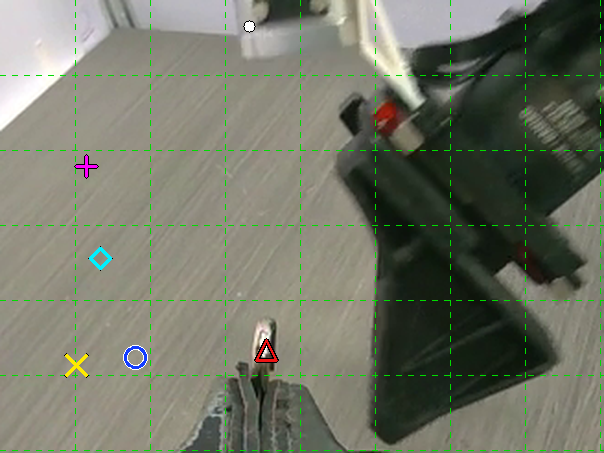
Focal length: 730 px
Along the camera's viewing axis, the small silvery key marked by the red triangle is 0.135 metres out.
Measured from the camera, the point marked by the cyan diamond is 0.638 metres away.
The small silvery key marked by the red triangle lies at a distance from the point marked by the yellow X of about 0.448 metres.
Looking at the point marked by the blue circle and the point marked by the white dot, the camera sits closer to the point marked by the white dot.
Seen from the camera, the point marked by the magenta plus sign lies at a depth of 0.762 metres.
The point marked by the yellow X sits 0.542 metres from the camera.
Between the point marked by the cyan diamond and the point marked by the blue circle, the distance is 0.134 metres.
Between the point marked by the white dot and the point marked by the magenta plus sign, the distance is 0.563 metres.
